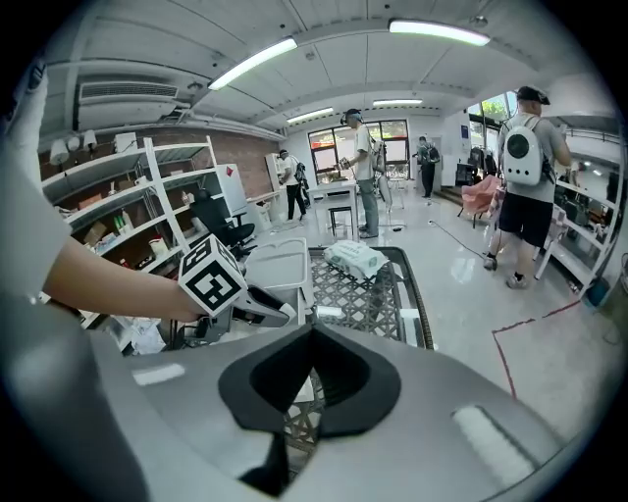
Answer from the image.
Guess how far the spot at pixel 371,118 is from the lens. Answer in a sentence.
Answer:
Along the camera's viewing axis, the spot at pixel 371,118 is 3.66 m out.
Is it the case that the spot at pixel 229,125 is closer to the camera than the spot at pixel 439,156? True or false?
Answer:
true
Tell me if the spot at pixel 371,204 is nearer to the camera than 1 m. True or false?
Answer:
false
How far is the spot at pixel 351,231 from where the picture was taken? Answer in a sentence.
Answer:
The distance from the camera to the spot at pixel 351,231 is 2.36 m.
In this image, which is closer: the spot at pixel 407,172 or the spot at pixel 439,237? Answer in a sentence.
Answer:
Between the spot at pixel 407,172 and the spot at pixel 439,237, the lens is nearest to the spot at pixel 439,237.
